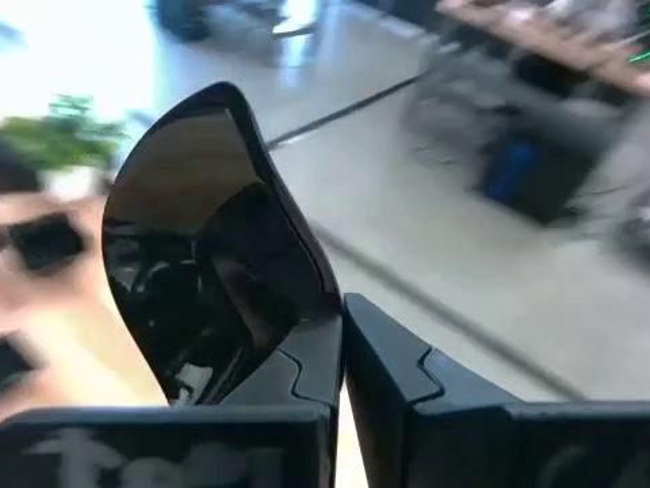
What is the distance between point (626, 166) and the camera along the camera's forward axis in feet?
9.815

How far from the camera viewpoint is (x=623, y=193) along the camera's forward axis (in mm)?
2875

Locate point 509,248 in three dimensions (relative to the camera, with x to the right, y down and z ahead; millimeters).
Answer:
(970, 24, 2359)

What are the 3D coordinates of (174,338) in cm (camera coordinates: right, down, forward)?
(-5.0, 3.1, 14.6)

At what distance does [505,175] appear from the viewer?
8.295 ft

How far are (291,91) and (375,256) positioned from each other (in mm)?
1619

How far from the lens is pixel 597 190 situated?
8.859 ft

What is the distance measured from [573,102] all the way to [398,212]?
3.833 feet

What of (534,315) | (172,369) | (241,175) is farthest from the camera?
(534,315)

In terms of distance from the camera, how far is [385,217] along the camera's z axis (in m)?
2.280

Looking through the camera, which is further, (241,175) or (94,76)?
(94,76)

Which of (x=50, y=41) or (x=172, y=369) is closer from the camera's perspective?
(x=172, y=369)

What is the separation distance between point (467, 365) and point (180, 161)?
1745 mm

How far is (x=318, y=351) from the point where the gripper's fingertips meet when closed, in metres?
0.035

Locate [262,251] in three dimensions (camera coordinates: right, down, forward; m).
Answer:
(-0.018, 0.002, 0.126)

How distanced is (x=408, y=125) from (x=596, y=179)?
123.3 centimetres

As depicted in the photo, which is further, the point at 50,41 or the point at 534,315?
the point at 50,41

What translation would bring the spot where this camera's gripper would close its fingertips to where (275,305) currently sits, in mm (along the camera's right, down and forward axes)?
(-21, 0, 18)

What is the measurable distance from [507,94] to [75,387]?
273.9 centimetres

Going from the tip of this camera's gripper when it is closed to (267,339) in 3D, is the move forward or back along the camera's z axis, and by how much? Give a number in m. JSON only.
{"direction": "forward", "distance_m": 0.022}

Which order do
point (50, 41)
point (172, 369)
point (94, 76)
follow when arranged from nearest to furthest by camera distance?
1. point (172, 369)
2. point (94, 76)
3. point (50, 41)

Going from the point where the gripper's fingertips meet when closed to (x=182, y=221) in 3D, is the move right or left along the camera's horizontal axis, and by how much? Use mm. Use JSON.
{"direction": "left", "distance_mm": 51}

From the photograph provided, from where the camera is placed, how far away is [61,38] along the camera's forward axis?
2868 mm

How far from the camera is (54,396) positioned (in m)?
0.428

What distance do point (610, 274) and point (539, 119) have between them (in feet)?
3.002

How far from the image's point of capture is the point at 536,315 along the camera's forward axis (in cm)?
203.0

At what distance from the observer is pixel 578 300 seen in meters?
2.186
